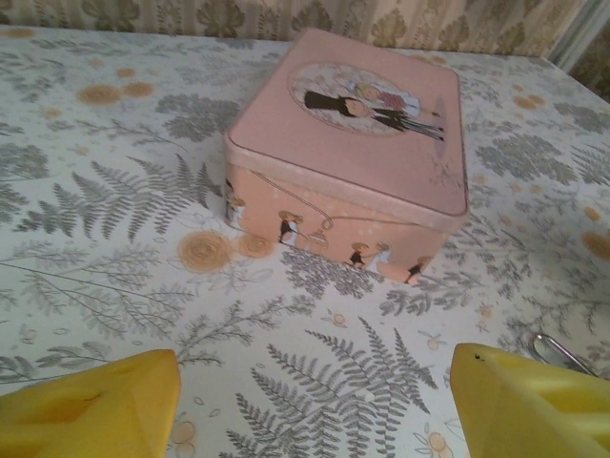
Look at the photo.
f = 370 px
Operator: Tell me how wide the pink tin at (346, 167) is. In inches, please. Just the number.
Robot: 6.9
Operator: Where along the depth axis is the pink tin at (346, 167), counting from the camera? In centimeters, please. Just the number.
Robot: 25.8
